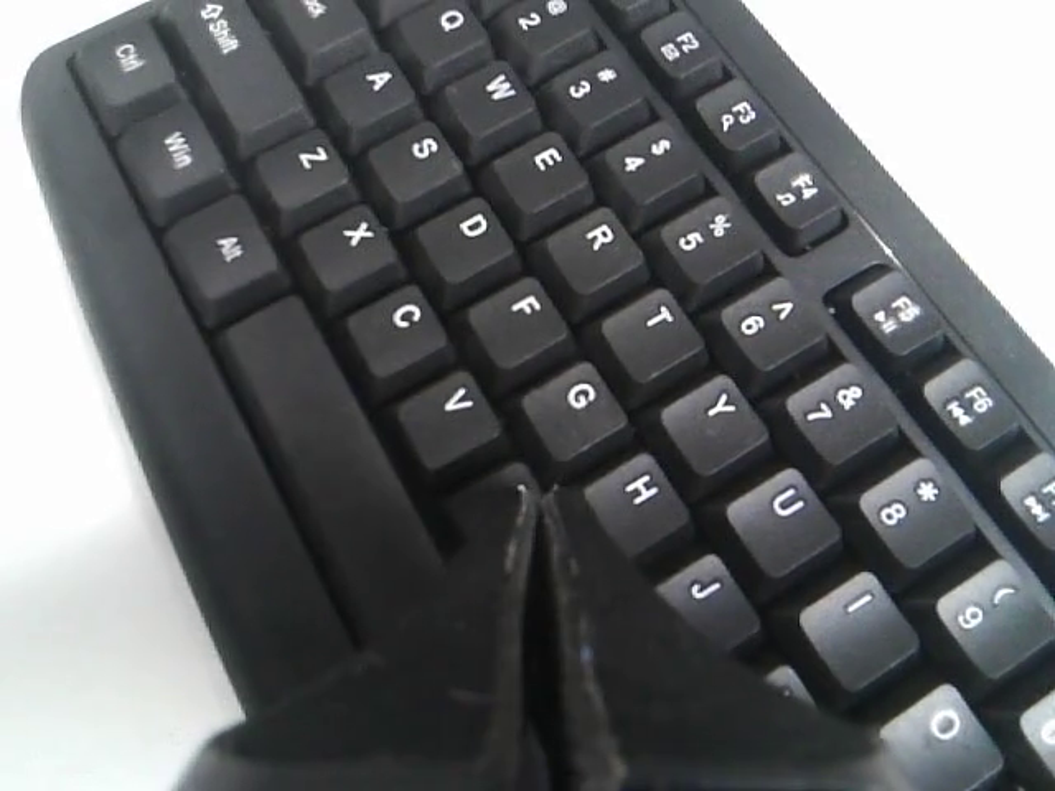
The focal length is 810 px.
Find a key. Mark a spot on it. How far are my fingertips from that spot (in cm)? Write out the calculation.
Where the fingertips would meet: at (537, 590), depth ~ 12.0 cm
Key: at (228, 53), depth ~ 16.3 cm
Forward = object depth - fingertip depth = 16.3 - 12.0 = 4.3 cm
Right of the fingertips ~ -6.1 cm
Down from the fingertips ~ -9.5 cm
Distance = sqrt(forward**2 + right**2 + down**2) = sqrt(4.3**2 + (-6.1)**2 + (-9.5)**2) = 12.1 cm
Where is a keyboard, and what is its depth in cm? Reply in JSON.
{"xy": [416, 259], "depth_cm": 15.0}
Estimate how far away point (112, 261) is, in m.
0.154
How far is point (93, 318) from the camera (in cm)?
15.4
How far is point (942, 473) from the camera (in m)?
0.135
